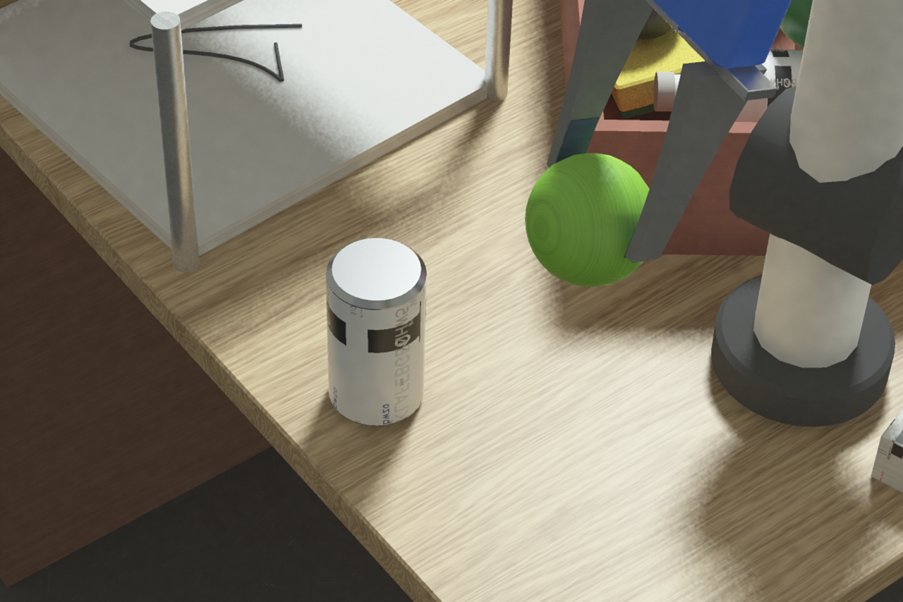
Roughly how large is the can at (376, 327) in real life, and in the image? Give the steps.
Physical span ≈ 13.3 cm
Opposite edges: (376, 238), (376, 426)
Apparent span = 426 − 238 = 188 px
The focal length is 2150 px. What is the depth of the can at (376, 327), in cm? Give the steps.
Depth = focal length × physical span ÷ apparent span = 2150 × 13.3 ÷ 188 = 152.1 cm
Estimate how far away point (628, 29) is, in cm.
106.7
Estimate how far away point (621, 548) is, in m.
1.403
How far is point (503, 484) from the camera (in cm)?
143.8
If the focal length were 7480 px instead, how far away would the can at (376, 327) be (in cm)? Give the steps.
Depth = focal length × physical span ÷ apparent span = 7480 × 13.3 ÷ 188 = 529.2 cm
